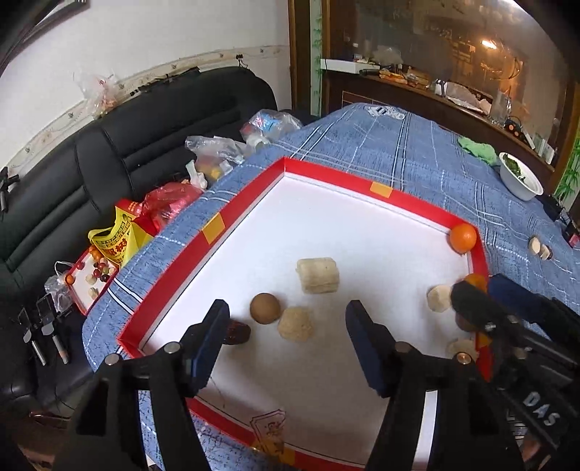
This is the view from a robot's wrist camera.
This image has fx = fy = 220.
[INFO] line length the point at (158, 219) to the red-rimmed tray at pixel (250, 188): 512 millimetres.
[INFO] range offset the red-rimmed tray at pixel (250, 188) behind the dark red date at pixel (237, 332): 83 millimetres.
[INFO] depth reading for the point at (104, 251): 600 millimetres.
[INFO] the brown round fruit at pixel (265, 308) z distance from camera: 139 millimetres.
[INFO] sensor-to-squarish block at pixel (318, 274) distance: 151 millimetres.
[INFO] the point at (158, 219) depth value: 590 millimetres.
